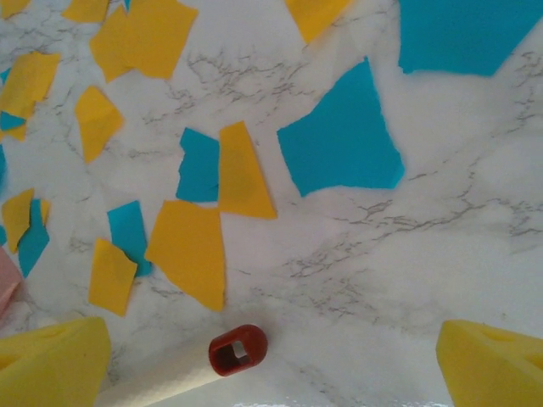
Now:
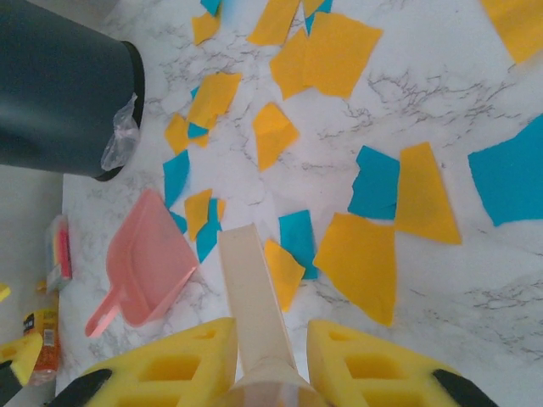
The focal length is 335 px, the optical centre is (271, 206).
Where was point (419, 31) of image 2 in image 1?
[230, 12]
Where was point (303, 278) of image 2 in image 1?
[136, 275]
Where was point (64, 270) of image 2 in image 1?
out of view
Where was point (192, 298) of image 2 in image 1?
[17, 322]
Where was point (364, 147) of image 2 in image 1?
[186, 129]
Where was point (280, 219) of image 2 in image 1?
[109, 214]
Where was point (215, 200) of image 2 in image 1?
[38, 201]
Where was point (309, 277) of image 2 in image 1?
[143, 273]
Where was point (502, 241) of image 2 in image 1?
[309, 210]
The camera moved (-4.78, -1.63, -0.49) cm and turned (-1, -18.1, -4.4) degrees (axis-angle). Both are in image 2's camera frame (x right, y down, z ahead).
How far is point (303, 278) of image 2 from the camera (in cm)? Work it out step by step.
Same point in image 1: (136, 275)
Lens distortion: small
Without the rotation = (136, 275) rotated by (1, 18.1, 4.4) degrees = (244, 258)
Parallax in x = 244 - 303 = -59 px
Pixels from centre = 244 - 271 = -27 px
Depth = (focal length * move right - pixels from centre * move ahead) / parallax = (335 * (-4.78) - (-27) * (-0.49)) / (-59) = (-1601.3 - 13.23) / (-59) = -1614.53 / (-59) = 27.4 cm
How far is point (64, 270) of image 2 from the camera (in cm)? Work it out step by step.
Same point in image 1: out of view, so can't triangulate
Depth ~ 63.0 cm
